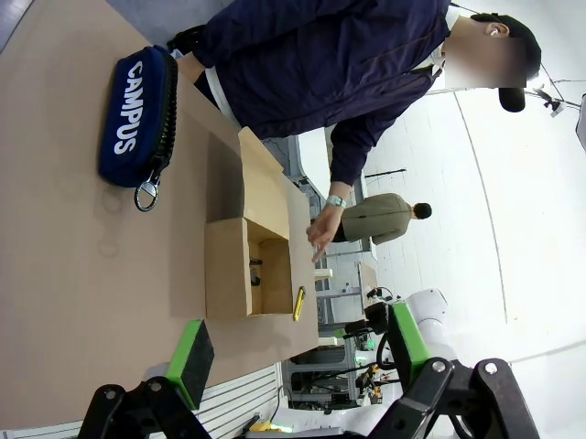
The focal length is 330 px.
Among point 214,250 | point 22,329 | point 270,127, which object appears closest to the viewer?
point 22,329

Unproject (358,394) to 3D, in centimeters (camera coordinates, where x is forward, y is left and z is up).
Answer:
(254.2, -55.6, -145.8)

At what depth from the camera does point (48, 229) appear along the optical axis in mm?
305

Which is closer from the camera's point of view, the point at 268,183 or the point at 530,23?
the point at 268,183

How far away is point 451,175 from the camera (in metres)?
4.21

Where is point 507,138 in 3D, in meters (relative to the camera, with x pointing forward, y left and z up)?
(3.937, -3.060, 1.224)

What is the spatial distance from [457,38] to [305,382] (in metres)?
2.83

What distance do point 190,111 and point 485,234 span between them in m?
4.25

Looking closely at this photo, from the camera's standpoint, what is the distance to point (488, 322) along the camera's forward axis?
3592mm

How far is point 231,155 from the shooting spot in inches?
30.29

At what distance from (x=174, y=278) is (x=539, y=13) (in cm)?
635.3

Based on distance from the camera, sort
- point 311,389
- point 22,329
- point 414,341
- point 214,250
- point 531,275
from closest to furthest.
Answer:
point 414,341 → point 22,329 → point 214,250 → point 311,389 → point 531,275

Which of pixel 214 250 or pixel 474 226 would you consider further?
pixel 474 226

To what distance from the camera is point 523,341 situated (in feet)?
10.86

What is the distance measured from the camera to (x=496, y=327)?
352.2 cm

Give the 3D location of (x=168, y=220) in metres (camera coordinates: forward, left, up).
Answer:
(0.526, 0.207, 0.006)

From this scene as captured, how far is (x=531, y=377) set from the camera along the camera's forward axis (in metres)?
3.11

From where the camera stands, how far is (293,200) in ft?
3.83

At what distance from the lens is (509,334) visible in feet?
11.23

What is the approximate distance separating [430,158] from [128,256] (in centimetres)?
462.0

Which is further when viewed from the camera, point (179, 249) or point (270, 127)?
point (270, 127)

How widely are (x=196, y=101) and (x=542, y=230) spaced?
4.54 metres

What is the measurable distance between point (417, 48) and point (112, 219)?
2.334ft
